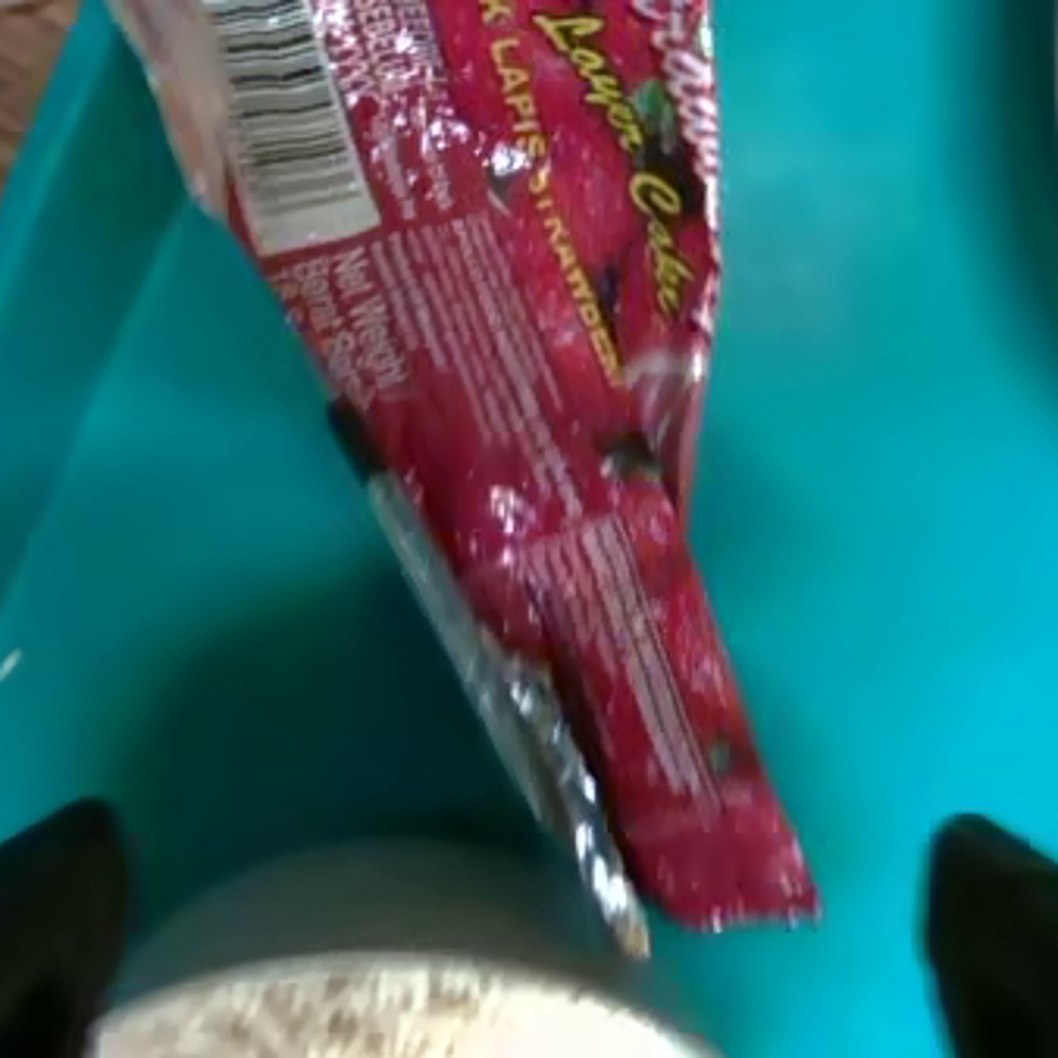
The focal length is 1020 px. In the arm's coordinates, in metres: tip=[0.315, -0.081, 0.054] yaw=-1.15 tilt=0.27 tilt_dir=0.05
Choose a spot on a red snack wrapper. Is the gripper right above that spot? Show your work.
Red snack wrapper: at (530, 402)
Where the gripper would land: (506, 745)
Error right in the picture ~ 0.002 m
Error up in the picture ~ 0.041 m
Picture right, in the arm's axes = (cos(yaw), sin(yaw)) = (cos(-1.15), sin(-1.15)) = (0.408, -0.913)
Picture up, in the arm's axes = (-sin(yaw), cos(yaw)) = (0.913, 0.408)
Move = error right * picture right + error up * picture up = 0.002 * (0.408, -0.913) + 0.041 * (0.913, 0.408) = (0.038, 0.015) m
Goal = tip + move = (0.315, -0.081) + (0.038, 0.015) = (0.353, -0.066) m
Length of the move = sqrt(0.038**2 + 0.015**2) = 0.041 m
Lined up (within 0.02 m)? 0.041 >= 0.02, so no
